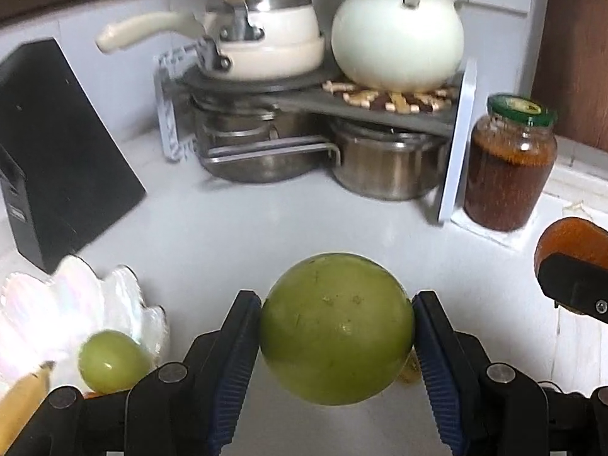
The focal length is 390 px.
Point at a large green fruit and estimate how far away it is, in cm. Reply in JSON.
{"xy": [338, 318], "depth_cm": 9.6}
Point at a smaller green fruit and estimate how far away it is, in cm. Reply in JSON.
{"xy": [114, 363], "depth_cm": 20.8}
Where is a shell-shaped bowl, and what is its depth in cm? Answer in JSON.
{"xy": [41, 323], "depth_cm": 24.4}
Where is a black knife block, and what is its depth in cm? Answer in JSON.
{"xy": [68, 184], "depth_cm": 33.4}
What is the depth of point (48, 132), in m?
0.293
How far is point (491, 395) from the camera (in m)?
0.067
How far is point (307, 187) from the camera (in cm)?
49.9
